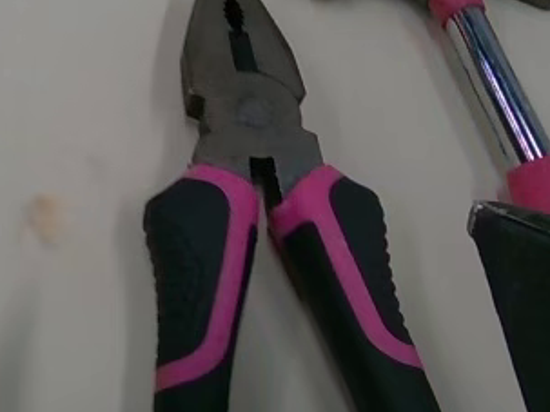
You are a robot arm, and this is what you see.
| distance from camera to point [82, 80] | 16.1 cm |
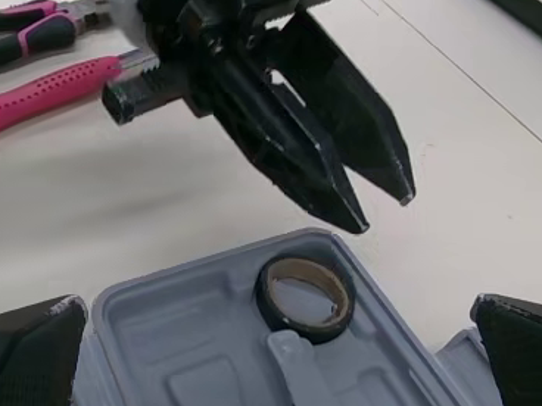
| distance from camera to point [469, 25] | 48.8 cm |
